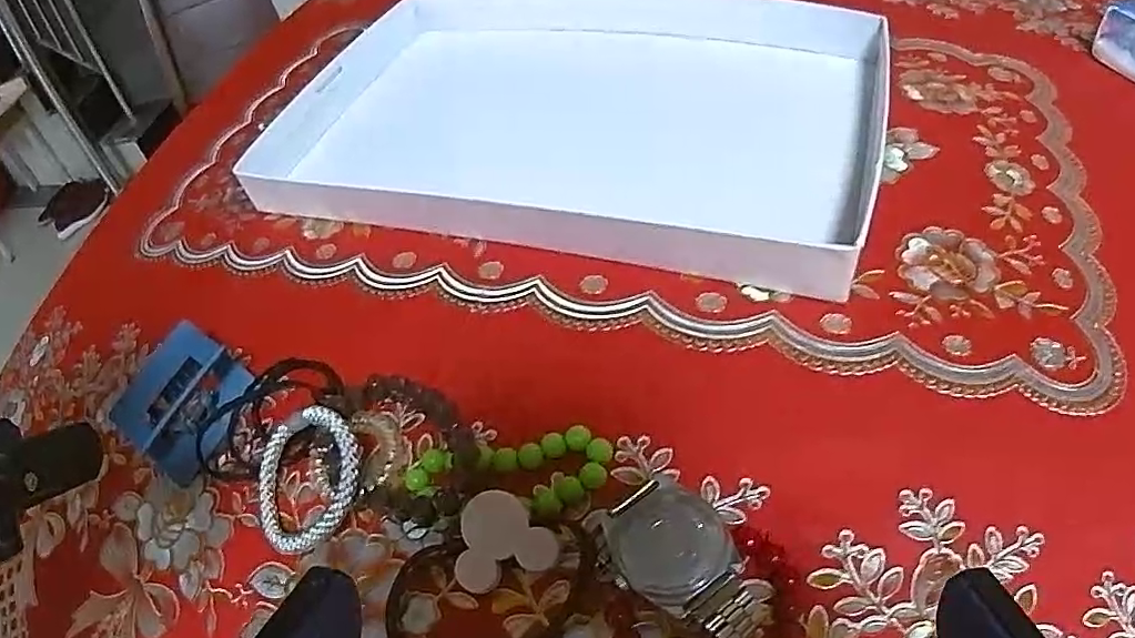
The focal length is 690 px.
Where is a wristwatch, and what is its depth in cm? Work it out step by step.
Position in the image: (666, 542)
Edge pixels: (610, 510), (771, 609)
Size in the image = sqrt((771 - 610)^2 + (609 - 510)^2) = 189 px
Actual size: about 6.0 cm
Depth = focal length * actual size / size in the image = 690 * 6.0 / 189 = 21.9 cm
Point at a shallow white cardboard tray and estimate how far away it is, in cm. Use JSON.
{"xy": [697, 131], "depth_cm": 34.4}
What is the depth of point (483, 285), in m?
0.301
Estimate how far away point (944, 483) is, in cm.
22.8
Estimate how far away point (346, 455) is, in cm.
23.0
